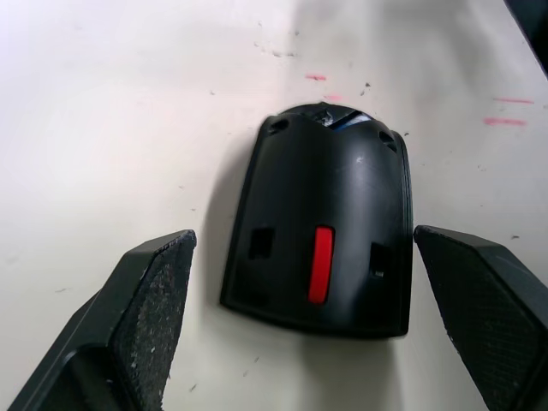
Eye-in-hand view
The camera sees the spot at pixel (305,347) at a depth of 4 inches.
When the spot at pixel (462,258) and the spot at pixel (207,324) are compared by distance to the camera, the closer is the spot at pixel (462,258).
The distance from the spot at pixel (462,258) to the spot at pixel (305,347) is 2 inches.
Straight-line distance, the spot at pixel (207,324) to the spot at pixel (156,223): 2 inches.
